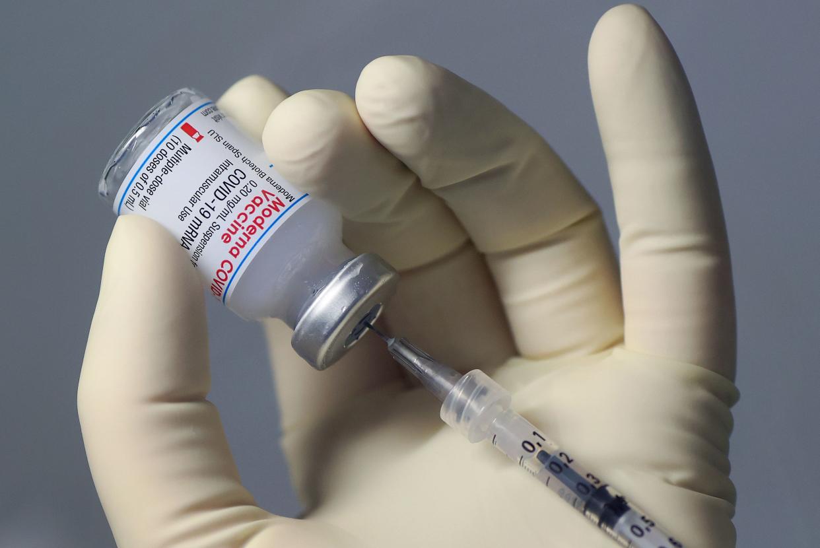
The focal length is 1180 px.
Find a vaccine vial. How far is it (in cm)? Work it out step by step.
Pixel: (247, 226)
Opposite edges: (134, 127), (365, 331)
Size in the image = sqrt((365 - 134)^2 + (331 - 127)^2) = 308 px
Physical size ≈ 4.6 cm
Distance from the camera = focal length * physical size / size in the image = 1180 * 4.6 / 308 = 17.6 cm
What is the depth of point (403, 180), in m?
0.19
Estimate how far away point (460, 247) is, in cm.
21.1
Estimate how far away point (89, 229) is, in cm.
25.6
